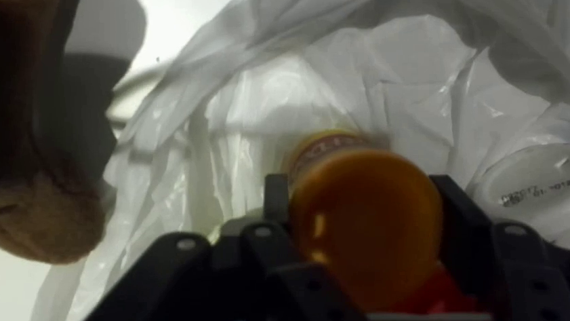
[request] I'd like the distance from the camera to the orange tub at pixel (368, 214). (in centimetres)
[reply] 15.0 cm, roughly.
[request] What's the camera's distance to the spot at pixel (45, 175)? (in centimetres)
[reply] The depth is 16.3 cm.
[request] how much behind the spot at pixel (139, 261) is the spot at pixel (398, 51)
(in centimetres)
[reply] Looks like 7.5 cm.
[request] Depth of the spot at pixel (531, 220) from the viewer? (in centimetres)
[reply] It's roughly 16.7 cm from the lens.
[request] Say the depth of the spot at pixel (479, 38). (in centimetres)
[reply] Around 18.5 cm.
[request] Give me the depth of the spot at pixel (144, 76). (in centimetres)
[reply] Looks like 19.0 cm.
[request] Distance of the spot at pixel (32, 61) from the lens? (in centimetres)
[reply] Close to 15.0 cm.
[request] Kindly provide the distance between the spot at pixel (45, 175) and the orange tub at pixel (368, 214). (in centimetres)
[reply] Around 10.6 cm, point to point.
